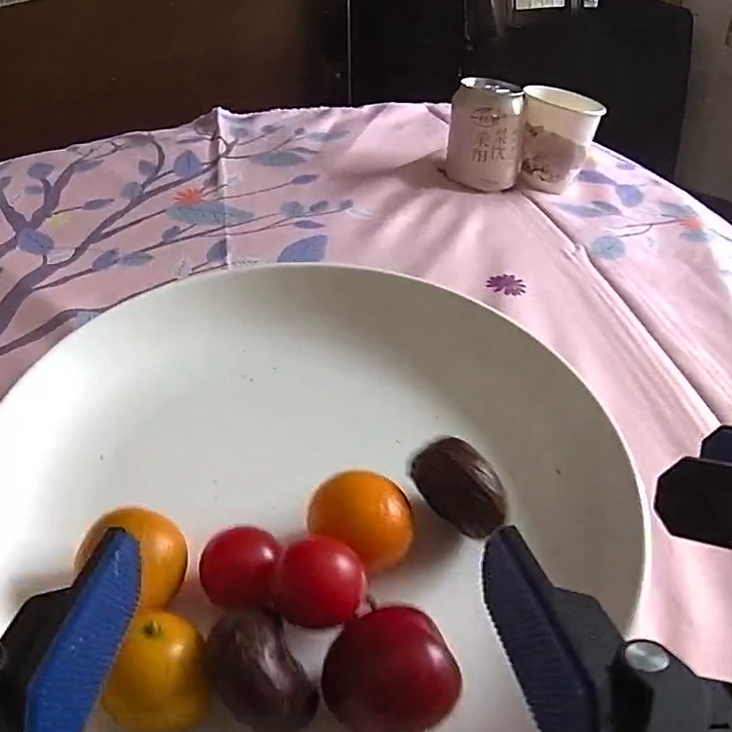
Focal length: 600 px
Left or right: which way does the white oval plate near column 213, row 398 travel to reach the paper cup in this shot?

right

Suppose the fingers open to 1.3 centimetres. Is the red fruit near column 321, row 582 too wide to slip between them? Yes or no?

yes

The orange near column 359, row 508 won't move. To reach it, does the paper cup go up or down in the image?

down

To get to the white oval plate near column 213, row 398, what vertical direction in the photo does the orange near column 359, row 508 need to move in?

up

Toward which side of the frame must the paper cup be moved to get to the red fruit near column 321, row 582? Say left or right.

left

If a person carried the white oval plate near column 213, row 398 to the red fruit near column 321, row 582, would they be moving it farther from the camera or closer to the camera?

closer

Compared with the orange near column 359, row 508, which side is the paper cup on in the image, left or right?

right

Look at the white oval plate near column 213, row 398. Is the paper cup farther from the camera than that, or closer?

farther

